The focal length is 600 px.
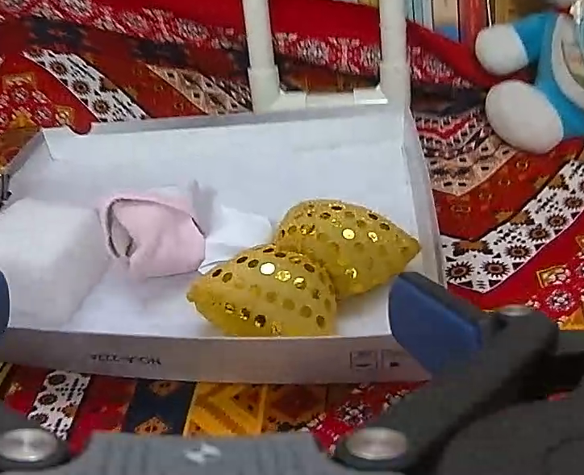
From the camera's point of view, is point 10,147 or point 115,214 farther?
point 10,147

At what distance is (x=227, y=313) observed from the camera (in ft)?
0.95

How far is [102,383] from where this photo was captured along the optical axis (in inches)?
11.59

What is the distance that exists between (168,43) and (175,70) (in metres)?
0.03

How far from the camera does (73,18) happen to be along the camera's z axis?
0.44 meters

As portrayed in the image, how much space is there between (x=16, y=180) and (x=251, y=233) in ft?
0.69

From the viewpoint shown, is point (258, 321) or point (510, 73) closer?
point (258, 321)

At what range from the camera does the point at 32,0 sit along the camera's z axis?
422mm

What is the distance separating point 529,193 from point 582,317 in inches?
4.48

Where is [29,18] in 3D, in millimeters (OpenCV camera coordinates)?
(-214, -176, 434)

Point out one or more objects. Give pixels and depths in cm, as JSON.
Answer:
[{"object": "red patterned cloth", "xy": [575, 227], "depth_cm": 35.5}]

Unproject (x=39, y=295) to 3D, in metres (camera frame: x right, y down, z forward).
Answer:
(-0.135, 0.035, 0.306)

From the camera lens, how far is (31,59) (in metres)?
0.46

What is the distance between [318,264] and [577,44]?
0.808 ft

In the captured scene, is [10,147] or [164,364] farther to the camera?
[10,147]

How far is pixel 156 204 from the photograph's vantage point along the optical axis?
343 mm

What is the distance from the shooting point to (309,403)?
0.28 meters

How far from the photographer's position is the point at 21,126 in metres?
0.49
